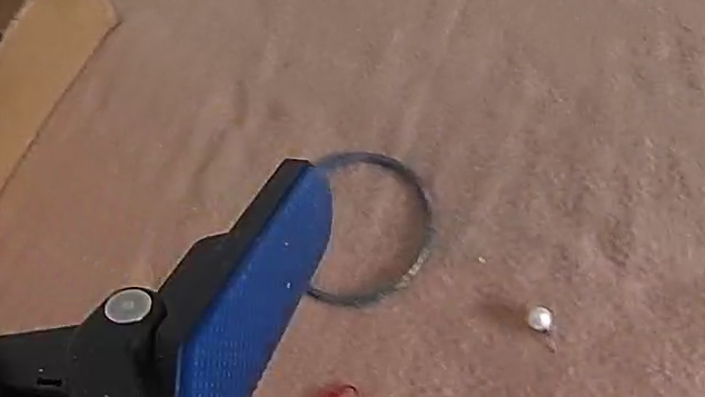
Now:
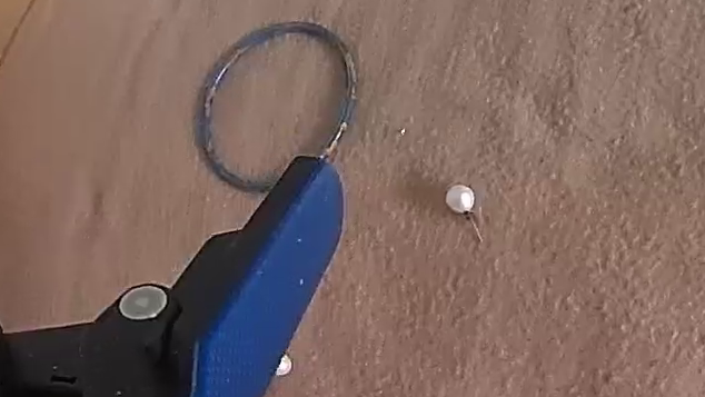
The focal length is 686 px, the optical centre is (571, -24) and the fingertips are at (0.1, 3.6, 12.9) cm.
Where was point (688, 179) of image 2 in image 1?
out of view
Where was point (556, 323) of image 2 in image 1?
out of view
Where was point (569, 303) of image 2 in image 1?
out of view
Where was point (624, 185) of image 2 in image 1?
[674, 308]
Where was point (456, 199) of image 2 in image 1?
[536, 319]
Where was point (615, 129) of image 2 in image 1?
[665, 264]
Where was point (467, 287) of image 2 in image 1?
[545, 390]
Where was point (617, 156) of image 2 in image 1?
[667, 285]
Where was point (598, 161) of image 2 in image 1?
[652, 289]
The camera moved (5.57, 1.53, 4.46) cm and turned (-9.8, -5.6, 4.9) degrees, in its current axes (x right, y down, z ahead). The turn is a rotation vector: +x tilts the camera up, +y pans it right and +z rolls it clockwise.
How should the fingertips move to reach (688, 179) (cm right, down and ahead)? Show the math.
Match in image 1: out of view, so can't triangulate
Estimated depth ≈ 20.4 cm
Right of the camera ≈ 3.6 cm
Down from the camera ≈ 6.3 cm
Offset = (right, down, depth) - fingertips = (3.6, 6.3, 20.4) - (0.1, 3.6, 12.9) = (3.5, 2.7, 7.5) cm
Between the fingers? no
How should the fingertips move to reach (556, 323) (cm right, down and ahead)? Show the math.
Match in image 1: out of view, so can't triangulate
Estimated depth ≈ 18.4 cm
Right of the camera ≈ -0.4 cm
Down from the camera ≈ 10.2 cm
Offset = (right, down, depth) - fingertips = (-0.4, 10.2, 18.4) - (0.1, 3.6, 12.9) = (-0.5, 6.6, 5.5) cm
Between the fingers? no
